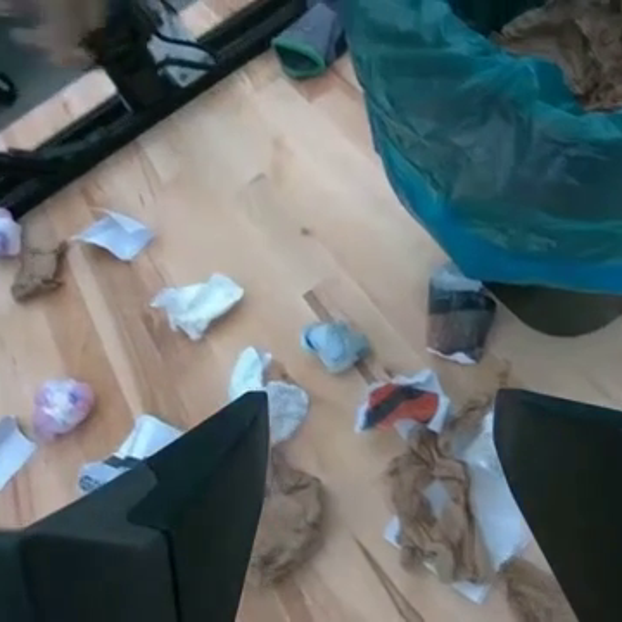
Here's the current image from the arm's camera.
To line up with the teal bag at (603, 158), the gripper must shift right.
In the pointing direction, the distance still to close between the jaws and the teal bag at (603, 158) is 113 millimeters.
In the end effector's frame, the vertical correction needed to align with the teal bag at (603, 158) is 39 millimeters up.
